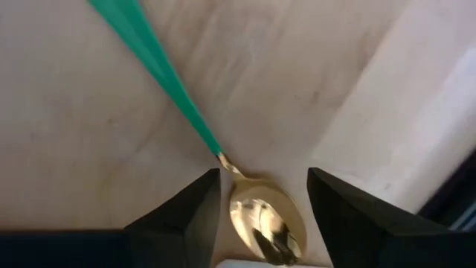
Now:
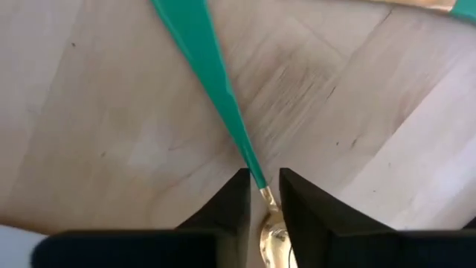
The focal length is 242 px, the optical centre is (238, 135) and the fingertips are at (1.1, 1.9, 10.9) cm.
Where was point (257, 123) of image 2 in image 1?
[200, 84]
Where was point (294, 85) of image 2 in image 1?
[234, 34]
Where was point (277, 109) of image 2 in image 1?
[220, 63]
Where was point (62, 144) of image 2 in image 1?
out of view
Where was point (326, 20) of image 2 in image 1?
out of view
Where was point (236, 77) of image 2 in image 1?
[165, 32]
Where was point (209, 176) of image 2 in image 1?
[161, 148]
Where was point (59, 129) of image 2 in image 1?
out of view
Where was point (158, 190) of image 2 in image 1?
[107, 170]
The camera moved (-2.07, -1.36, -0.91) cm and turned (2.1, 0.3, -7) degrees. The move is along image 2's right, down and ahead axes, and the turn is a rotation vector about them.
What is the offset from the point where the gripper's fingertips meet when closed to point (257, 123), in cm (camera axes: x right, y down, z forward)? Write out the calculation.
Match in image 1: (200, 84)
Lens distortion: small
With the camera's turn undone = (200, 84) rotated by (-2.1, -0.3, 7) degrees = (205, 89)
Disparity in x = 205 − 257 = -52 px
Pixels from centre = 205 − 238 = -33 px
Depth = (focal length × move right − pixels from centre × move ahead) / disparity = (242 × (-2.07) − (-33) × (-0.91)) / (-52) = (-500.94 − 30.03) / (-52) = -530.97 / (-52) = 10.2 cm
Right of the camera = (x − centre x) × depth / focal length = (257 − 238) × 10.2 / 242 = 0.8 cm
Down from the camera = (y − centre y) × depth / focal length = (123 − 135) × 10.2 / 242 = -0.5 cm
From the fingertips = (right, down, depth) − fingertips = (0.8, -0.5, 10.2) − (1.1, 1.9, 10.9) = (-0.3, -2.4, -0.7) cm
Is that point where the fingertips would close? no
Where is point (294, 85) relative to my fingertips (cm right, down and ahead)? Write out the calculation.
Match in image 1: (234, 34)
Lens distortion: small
With the camera's turn undone = (234, 34) rotated by (-2.1, -0.3, 7) degrees = (244, 44)
Disparity in x = 244 − 294 = -50 px
Pixels from centre = 244 − 238 = 6 px
Depth = (focal length × move right − pixels from centre × move ahead) / disparity = (242 × (-2.07) − 6 × (-0.91)) / (-50) = (-500.94 − (-5.46)) / (-50) = -495.48 / (-50) = 9.9 cm
Right of the camera = (x − centre x) × depth / focal length = (294 − 238) × 9.9 / 242 = 2.3 cm
Down from the camera = (y − centre y) × depth / focal length = (85 − 135) × 9.9 / 242 = -2.0 cm
From the fingertips = (right, down, depth) − fingertips = (2.3, -2.0, 9.9) − (1.1, 1.9, 10.9) = (1.2, -3.9, -1.0) cm
Is that point where the fingertips would close? no
